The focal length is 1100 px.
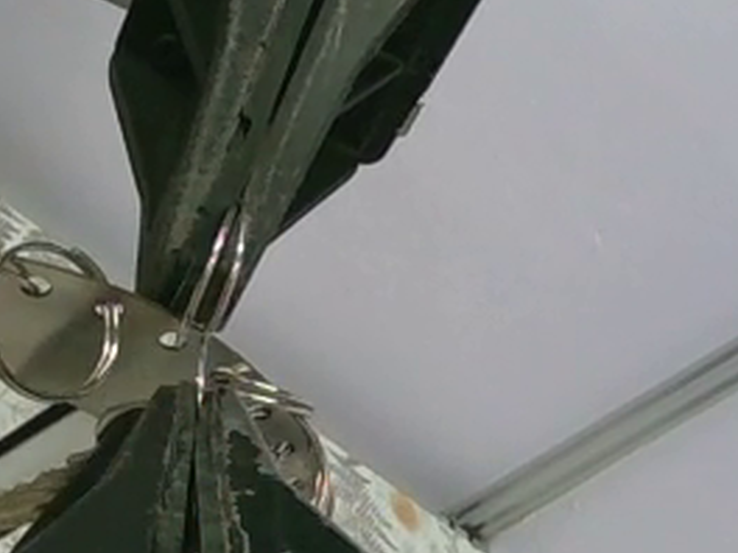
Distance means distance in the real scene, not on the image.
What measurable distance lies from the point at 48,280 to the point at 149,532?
0.224 feet

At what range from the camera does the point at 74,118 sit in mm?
837

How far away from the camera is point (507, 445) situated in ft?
3.578

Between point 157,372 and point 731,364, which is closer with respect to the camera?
point 157,372

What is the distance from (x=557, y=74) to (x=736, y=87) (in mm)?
137

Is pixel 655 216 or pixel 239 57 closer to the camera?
pixel 239 57

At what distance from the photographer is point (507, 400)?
3.457ft

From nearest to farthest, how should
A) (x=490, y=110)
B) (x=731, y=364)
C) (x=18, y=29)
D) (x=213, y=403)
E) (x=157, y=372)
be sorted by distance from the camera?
(x=213, y=403)
(x=157, y=372)
(x=18, y=29)
(x=490, y=110)
(x=731, y=364)

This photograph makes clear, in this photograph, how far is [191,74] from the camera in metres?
0.200

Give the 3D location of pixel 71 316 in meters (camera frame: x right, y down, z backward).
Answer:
(-0.043, 0.006, -0.154)

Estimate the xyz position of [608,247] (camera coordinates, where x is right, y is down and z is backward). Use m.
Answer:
(0.196, -0.025, -0.954)

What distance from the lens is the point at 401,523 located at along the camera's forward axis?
3.209 feet

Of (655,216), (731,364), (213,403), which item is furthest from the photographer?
(731,364)

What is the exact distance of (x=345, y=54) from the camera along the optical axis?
0.172 m

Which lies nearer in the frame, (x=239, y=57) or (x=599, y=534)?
(x=239, y=57)

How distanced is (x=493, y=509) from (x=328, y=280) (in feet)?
1.068

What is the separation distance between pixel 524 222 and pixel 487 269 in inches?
2.15

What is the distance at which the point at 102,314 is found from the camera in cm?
15.5

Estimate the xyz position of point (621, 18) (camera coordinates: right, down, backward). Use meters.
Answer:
(0.181, -0.188, -0.829)

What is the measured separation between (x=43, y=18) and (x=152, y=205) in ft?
2.188

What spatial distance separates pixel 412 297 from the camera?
97.1 centimetres

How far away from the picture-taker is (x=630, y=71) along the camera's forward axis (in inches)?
33.75

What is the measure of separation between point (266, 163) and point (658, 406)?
0.937 meters
